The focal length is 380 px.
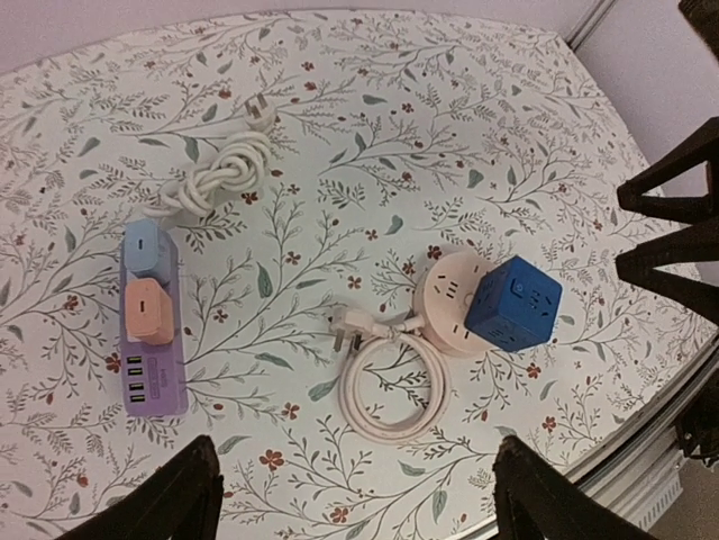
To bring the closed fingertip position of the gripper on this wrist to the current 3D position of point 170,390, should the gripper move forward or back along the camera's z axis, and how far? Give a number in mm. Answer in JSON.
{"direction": "forward", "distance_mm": 174}

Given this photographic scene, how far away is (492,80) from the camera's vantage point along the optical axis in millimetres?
532

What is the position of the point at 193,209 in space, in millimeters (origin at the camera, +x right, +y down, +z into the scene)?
(-144, -48, 318)

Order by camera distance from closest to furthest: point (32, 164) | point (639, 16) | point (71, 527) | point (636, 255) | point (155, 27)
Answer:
point (636, 255) < point (71, 527) < point (32, 164) < point (155, 27) < point (639, 16)

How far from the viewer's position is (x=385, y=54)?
497 mm

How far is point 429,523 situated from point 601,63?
92.0 cm

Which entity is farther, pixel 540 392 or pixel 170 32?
pixel 170 32

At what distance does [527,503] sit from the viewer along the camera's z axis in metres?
0.072

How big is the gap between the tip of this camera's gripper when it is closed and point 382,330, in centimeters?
23.8

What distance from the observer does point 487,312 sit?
12.14 inches

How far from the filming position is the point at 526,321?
11.44 inches

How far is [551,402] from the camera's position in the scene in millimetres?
363

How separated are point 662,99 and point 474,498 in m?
0.782

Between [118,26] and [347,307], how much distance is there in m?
0.508

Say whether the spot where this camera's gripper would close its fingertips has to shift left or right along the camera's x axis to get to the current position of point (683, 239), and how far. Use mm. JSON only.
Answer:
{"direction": "right", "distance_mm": 139}

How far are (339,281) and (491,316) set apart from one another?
144 millimetres

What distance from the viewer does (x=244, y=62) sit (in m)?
0.437

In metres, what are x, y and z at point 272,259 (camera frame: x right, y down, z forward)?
(-0.079, -0.004, 0.355)

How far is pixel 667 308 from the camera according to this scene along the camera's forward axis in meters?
0.457

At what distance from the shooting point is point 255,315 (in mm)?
333

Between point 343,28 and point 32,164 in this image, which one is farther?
point 343,28

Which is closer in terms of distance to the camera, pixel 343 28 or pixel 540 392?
pixel 540 392

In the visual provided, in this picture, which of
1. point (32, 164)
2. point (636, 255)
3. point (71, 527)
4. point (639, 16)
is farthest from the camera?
point (639, 16)

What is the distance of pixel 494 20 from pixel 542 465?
78.8cm

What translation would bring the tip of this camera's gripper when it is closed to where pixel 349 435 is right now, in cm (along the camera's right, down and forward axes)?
(-0.6, 9.8, 22.1)

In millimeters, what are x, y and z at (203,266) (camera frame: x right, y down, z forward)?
(-142, 2, 338)

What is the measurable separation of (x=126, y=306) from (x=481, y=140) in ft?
1.472
